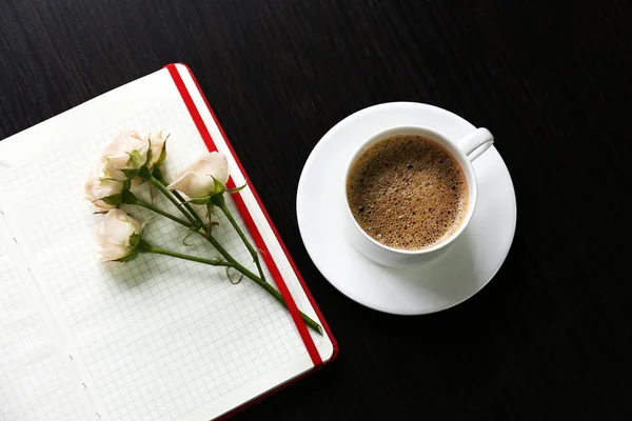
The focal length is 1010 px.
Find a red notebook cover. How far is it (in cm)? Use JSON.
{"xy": [257, 234], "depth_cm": 66.8}
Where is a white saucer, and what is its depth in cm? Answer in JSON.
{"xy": [416, 279], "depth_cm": 64.5}
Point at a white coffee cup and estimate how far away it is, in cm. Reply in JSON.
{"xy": [463, 160], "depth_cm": 62.2}
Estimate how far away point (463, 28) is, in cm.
70.8
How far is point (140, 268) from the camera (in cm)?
66.5
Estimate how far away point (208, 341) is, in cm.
65.7
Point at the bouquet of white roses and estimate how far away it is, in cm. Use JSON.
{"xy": [189, 181], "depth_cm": 62.7}
